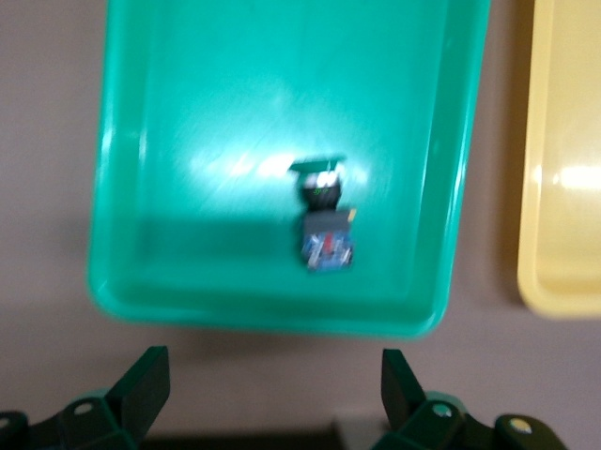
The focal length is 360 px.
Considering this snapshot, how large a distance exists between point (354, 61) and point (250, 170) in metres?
0.113

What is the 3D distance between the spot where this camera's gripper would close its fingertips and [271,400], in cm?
14.2

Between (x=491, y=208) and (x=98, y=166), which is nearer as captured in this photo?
(x=98, y=166)

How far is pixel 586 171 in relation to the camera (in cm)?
29.8

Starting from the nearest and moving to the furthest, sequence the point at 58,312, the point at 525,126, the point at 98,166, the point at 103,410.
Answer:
the point at 103,410 → the point at 98,166 → the point at 58,312 → the point at 525,126

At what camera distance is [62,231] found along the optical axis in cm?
25.4

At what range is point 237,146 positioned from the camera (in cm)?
26.4

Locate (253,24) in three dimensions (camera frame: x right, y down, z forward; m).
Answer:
(-0.036, -0.145, 0.259)

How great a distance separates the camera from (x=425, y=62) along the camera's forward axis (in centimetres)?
27.6

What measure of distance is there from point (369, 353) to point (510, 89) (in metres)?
0.238

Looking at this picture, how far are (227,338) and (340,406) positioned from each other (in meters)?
0.106

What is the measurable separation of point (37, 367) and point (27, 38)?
228mm

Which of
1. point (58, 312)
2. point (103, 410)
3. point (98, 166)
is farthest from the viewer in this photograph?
point (58, 312)

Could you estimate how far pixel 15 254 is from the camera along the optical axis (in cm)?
25.1

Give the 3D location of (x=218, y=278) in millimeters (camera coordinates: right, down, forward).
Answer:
(-63, 39, 269)

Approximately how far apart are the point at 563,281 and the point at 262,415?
0.269 metres

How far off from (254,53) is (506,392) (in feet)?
1.124

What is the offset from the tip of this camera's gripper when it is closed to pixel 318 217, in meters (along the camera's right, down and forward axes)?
(0.021, -0.066, 0.083)

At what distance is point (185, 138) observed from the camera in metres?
0.259

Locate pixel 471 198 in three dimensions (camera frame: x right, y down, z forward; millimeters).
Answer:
(135, -23, 289)

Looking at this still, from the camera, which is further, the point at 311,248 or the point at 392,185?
the point at 392,185

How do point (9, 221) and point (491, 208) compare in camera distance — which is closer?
point (9, 221)

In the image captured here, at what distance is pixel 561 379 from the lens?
0.314 m

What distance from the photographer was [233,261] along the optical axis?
0.885 feet

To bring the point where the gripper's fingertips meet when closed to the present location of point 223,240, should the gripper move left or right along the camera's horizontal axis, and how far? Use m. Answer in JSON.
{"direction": "left", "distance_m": 0.048}

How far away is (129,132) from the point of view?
24.5cm

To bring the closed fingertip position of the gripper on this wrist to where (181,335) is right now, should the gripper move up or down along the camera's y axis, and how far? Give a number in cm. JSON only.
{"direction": "down", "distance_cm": 2.1}
